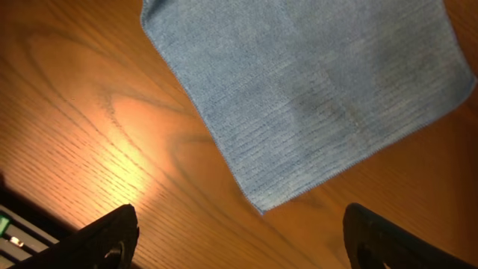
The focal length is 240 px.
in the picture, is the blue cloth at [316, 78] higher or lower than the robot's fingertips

higher

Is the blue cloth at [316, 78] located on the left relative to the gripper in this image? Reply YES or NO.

NO

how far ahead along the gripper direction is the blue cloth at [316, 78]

210 mm

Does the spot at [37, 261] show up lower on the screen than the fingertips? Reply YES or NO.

YES

